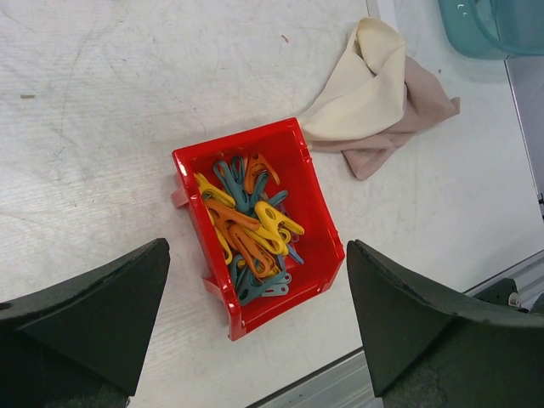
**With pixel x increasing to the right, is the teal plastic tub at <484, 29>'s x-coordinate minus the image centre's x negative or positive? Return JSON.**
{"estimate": "positive"}

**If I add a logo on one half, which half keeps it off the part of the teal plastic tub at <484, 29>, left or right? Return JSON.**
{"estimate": "left"}

